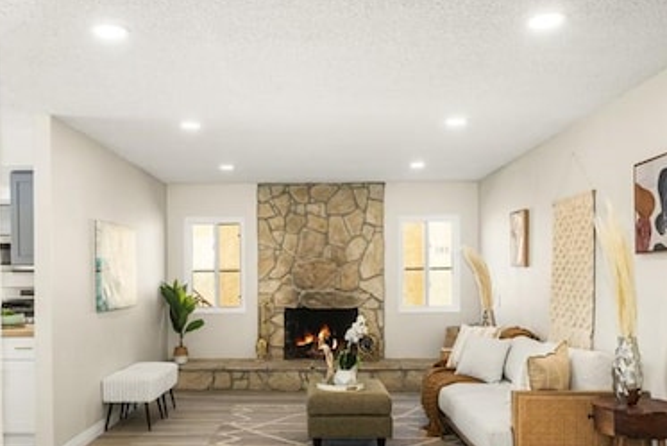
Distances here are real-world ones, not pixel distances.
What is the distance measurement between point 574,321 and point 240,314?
4325 mm

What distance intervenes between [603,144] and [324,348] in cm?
250

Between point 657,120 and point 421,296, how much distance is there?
4.49 meters

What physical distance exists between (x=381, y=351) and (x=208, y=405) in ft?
8.08

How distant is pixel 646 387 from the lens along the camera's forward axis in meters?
3.77

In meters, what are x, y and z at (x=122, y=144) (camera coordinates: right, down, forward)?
(-1.87, -0.68, 5.39)

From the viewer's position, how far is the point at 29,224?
5.09 meters

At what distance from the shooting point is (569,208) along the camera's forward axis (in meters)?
4.94

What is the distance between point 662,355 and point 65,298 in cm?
404

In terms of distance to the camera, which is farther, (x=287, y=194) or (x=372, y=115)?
(x=287, y=194)

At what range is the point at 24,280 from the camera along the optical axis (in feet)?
19.7

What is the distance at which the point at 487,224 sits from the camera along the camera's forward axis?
7.58m

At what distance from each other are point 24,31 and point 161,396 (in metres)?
3.95

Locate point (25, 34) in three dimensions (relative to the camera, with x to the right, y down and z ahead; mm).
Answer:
(-1483, -896, 2965)

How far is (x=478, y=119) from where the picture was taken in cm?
476

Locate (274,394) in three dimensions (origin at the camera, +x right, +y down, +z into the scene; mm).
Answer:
(-688, 1995, 6884)

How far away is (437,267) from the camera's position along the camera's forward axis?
7977 mm

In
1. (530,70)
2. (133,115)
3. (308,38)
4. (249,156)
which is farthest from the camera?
(249,156)

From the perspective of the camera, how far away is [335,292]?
784 cm

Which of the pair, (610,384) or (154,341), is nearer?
(610,384)

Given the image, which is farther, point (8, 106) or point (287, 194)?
point (287, 194)

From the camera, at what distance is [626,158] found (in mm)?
4116

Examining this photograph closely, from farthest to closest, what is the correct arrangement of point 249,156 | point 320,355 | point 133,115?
point 320,355
point 249,156
point 133,115
